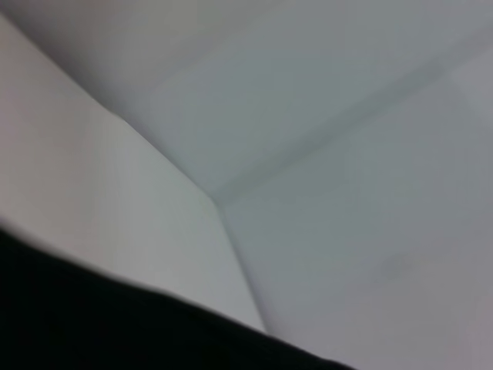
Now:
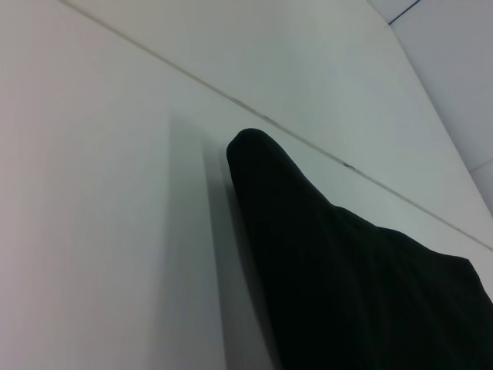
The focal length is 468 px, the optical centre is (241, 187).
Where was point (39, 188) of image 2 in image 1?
out of view
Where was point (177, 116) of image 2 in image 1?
out of view
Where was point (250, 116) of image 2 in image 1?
out of view
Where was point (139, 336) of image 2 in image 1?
out of view
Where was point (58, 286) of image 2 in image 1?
out of view
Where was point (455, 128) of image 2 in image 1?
[272, 315]
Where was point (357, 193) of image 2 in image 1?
out of view
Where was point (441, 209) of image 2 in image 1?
out of view
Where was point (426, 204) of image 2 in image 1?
out of view
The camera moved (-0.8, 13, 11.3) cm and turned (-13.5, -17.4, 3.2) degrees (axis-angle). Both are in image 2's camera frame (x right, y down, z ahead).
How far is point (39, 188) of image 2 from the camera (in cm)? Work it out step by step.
Match in image 1: out of view, so can't triangulate
Depth by eye ≈ 17.6 cm
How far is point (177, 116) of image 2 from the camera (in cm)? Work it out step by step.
Match in image 1: out of view, so can't triangulate
Depth by eye ≈ 26.5 cm
